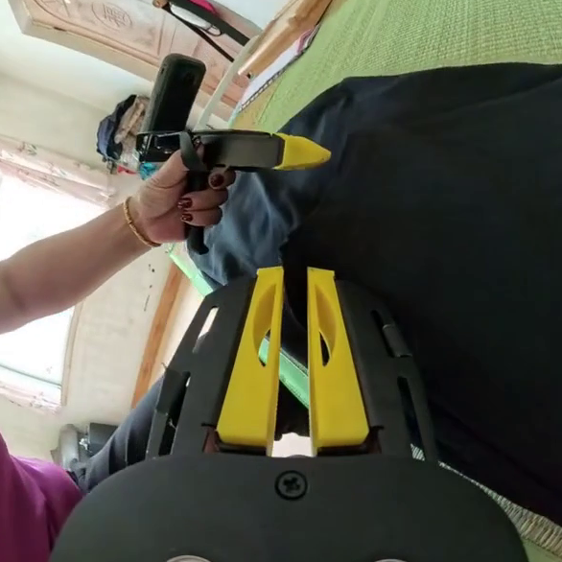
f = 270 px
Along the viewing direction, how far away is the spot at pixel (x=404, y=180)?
Approximately 0.191 meters
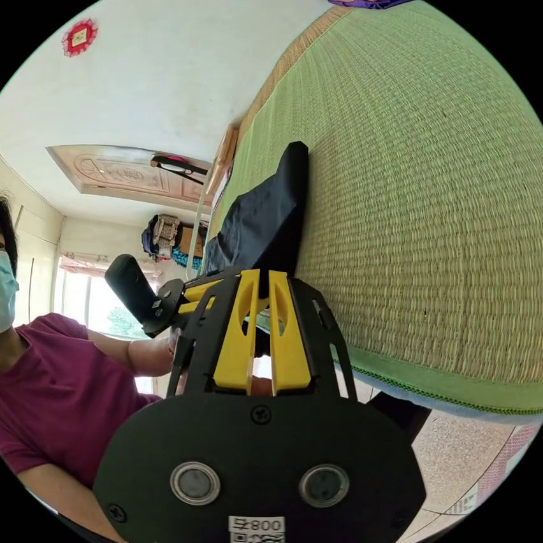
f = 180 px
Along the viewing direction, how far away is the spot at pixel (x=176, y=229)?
Approximately 2.471 meters
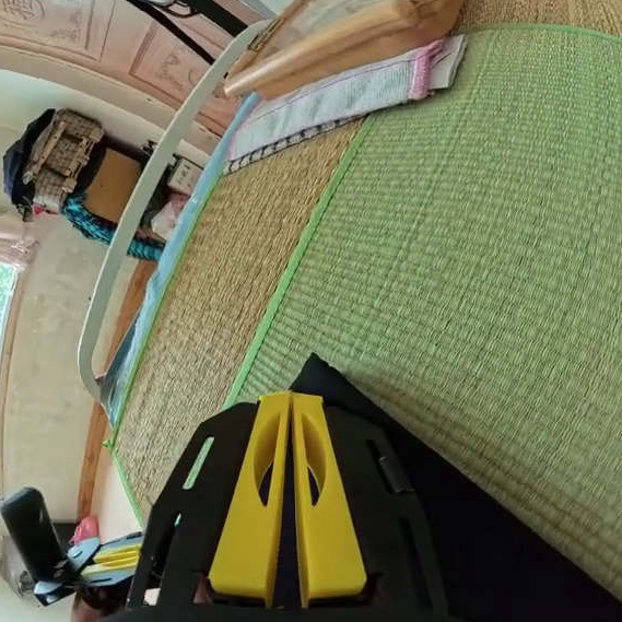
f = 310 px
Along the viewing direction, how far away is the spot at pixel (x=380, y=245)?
Approximately 0.255 meters
